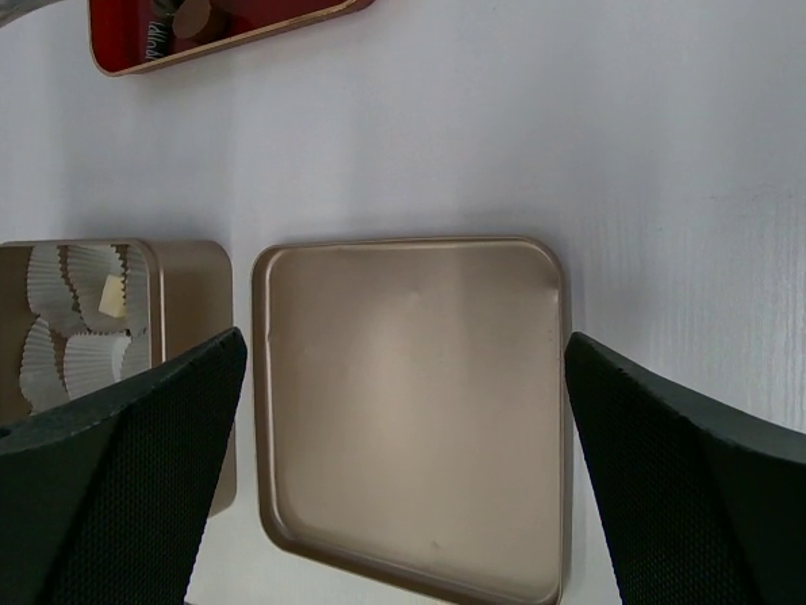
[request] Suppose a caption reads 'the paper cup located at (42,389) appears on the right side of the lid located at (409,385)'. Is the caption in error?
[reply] yes
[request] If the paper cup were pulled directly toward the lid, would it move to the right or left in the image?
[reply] right
